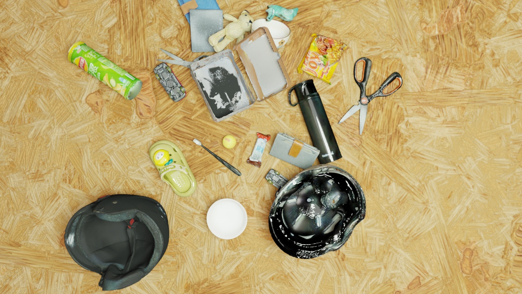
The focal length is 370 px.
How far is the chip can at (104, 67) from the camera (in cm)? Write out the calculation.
Opposite edges: (69, 47), (139, 93)
True size across the line of sight ~ 24.5 cm
Apparent size = sqrt((139 - 69)**2 + (93 - 47)**2) = 84 px
Distance from the camera = focal length * true size / apparent size = 370 * 24.5 / 84 = 107.9 cm
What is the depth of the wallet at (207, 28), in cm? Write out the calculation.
Opposite edges: (206, 9), (206, 52)
True size across the line of sight ~ 12.5 cm
Apparent size = 52 - 9 = 43 px
Distance from the camera = focal length * true size / apparent size = 370 * 12.5 / 43 = 107.6 cm
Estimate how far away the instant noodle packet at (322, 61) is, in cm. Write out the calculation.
Opposite edges: (330, 37), (313, 76)
True size across the line of sight ~ 12.2 cm
Apparent size = sqrt((330 - 313)**2 + (76 - 37)**2) = 43 px
Distance from the camera = focal length * true size / apparent size = 370 * 12.2 / 43 = 105.0 cm
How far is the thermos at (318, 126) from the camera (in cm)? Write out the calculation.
Opposite edges: (297, 84), (330, 162)
True size across the line of sight ~ 24.8 cm
Apparent size = sqrt((330 - 297)**2 + (162 - 84)**2) = 85 px
Distance from the camera = focal length * true size / apparent size = 370 * 24.8 / 85 = 108.0 cm
